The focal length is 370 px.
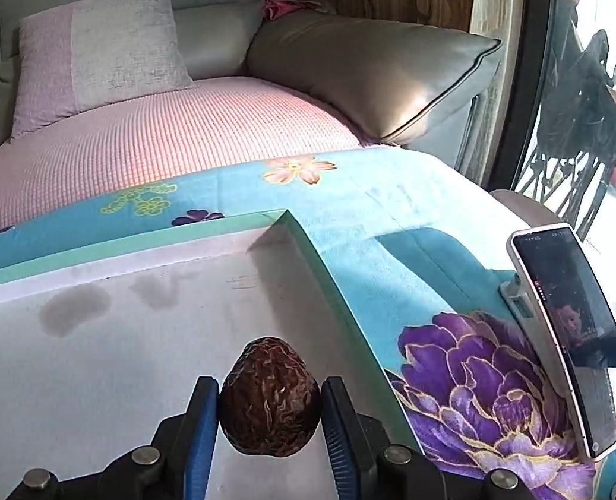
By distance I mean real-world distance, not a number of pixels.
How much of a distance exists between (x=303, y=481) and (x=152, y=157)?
415 mm

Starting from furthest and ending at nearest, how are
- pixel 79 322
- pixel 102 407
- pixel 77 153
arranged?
pixel 77 153
pixel 79 322
pixel 102 407

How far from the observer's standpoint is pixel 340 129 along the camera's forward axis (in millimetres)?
526

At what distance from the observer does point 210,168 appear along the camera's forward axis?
1.291 feet

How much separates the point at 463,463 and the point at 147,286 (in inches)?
9.29

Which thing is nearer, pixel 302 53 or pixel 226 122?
pixel 226 122

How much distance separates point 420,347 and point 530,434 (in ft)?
0.298

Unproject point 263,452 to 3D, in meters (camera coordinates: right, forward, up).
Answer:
(-0.013, 0.103, -0.065)

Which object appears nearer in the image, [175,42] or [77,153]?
[77,153]

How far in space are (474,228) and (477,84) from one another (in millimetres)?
338

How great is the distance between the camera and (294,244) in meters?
0.270

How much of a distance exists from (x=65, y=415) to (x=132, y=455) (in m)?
0.142

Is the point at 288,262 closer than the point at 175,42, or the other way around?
the point at 288,262

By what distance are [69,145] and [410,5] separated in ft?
2.588

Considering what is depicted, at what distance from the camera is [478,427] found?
17.1cm

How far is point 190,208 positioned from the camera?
12.91 inches

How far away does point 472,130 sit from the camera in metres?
0.594

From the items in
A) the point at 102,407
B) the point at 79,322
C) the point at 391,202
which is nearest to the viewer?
the point at 102,407

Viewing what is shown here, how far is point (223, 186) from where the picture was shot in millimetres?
359

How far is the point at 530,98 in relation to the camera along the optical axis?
0.759 m

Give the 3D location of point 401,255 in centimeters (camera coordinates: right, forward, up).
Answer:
(7.4, 28.2, -0.3)

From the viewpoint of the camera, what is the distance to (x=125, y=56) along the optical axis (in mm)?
600

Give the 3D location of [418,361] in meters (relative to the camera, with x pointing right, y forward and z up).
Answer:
(0.068, 0.205, -0.065)
